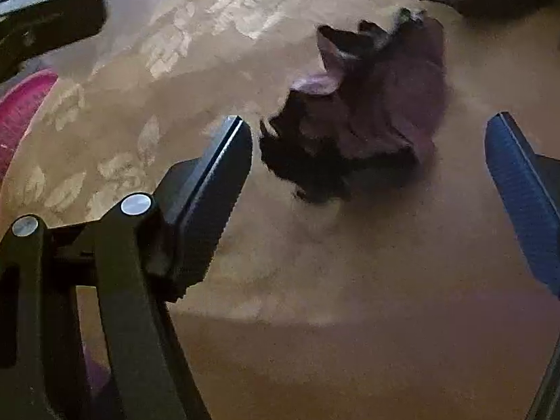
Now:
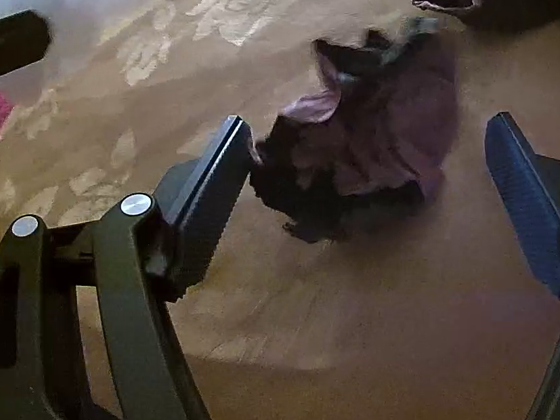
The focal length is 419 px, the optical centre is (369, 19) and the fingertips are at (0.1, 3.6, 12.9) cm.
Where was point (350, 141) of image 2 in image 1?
[351, 119]
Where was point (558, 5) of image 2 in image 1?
out of view
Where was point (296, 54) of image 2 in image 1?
[304, 46]
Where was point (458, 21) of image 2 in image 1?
[453, 10]
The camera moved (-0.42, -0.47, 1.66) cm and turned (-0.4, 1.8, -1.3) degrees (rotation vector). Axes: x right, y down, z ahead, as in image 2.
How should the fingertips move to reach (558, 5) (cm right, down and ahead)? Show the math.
In image 1: out of view, so can't triangulate
Depth by eye ≈ 14.4 cm
Right of the camera ≈ 7.1 cm
Down from the camera ≈ -0.5 cm
Offset = (right, down, depth) − fingertips = (7.1, -0.5, 14.4) − (0.1, 3.6, 12.9) = (7.0, -4.1, 1.5) cm
Would closing now pinch that exact spot? no
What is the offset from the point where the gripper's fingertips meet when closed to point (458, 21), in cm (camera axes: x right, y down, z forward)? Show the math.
In image 1: (453, 10)
Lens distortion: small
Corrected for the turn = (453, 10) rotated by (0.4, -1.8, 1.3) degrees = (440, 9)
Parallax in x = 440 − 458 = -18 px
Pixels from centre = 440 − 369 = 71 px
Depth = (focal length × move right − pixels from centre × move ahead) / parallax = (419 × (-0.42) − 71 × 1.66) / (-18) = (-175.98 − 117.86) / (-18) = -293.84 / (-18) = 16.3 cm
Right of the camera = (x − centre x) × depth / focal length = (458 − 369) × 16.3 / 419 = 3.5 cm
Down from the camera = (y − centre y) × depth / focal length = (21 − 19) × 16.3 / 419 = 0.1 cm
Offset = (right, down, depth) − fingertips = (3.5, 0.1, 16.3) − (0.1, 3.6, 12.9) = (3.4, -3.5, 3.4) cm
Would closing now pinch that exact spot? no
